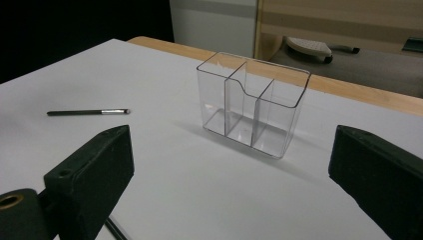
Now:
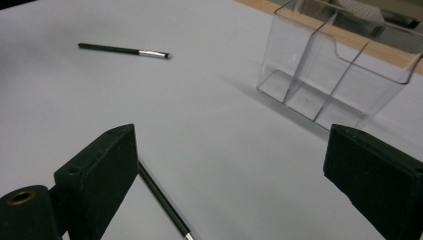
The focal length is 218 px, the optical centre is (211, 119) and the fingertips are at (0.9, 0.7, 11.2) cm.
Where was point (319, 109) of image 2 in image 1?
[251, 135]
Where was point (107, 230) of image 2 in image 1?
out of view
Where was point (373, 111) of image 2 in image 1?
[292, 129]
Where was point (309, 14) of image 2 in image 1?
[226, 65]
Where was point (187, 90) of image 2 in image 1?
[144, 138]
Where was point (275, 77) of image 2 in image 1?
[219, 115]
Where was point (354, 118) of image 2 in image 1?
[283, 138]
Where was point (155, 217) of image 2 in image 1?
out of view
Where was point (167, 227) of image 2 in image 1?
out of view
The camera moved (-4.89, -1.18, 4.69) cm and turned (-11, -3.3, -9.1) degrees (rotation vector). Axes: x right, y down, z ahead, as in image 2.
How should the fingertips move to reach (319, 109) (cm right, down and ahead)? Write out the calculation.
Same point in image 1: (251, 135)
Lens distortion: small
Corrected for the turn = (251, 135) rotated by (11, 3.3, 9.1) degrees = (264, 100)
Parallax in x = 264 - 319 = -55 px
Pixels from centre = 264 - 211 = 53 px
Depth = (focal length × move right - pixels from centre × move ahead) / parallax = (218 × (-4.89) - 53 × 4.69) / (-55) = (-1066.02 - 248.57) / (-55) = -1314.59 / (-55) = 23.9 cm
Right of the camera ≈ 12.0 cm
Down from the camera ≈ -1.1 cm
Offset = (right, down, depth) - fingertips = (12.0, -1.1, 23.9) - (0.9, 0.7, 11.2) = (11.1, -1.8, 12.7) cm
Between the fingers? no
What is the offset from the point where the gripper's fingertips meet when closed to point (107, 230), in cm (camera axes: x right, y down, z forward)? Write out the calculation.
Same point in image 1: out of view, so can't triangulate
Depth ≈ 17.9 cm
Right of the camera = (x - centre x) × depth / focal length = (107 - 211) × 17.9 / 218 = -8.5 cm
Down from the camera = (y - centre y) × depth / focal length = (230 - 119) × 17.9 / 218 = 9.1 cm
Offset = (right, down, depth) - fingertips = (-8.5, 9.1, 17.9) - (0.9, 0.7, 11.2) = (-9.4, 8.4, 6.7) cm
Between the fingers? no
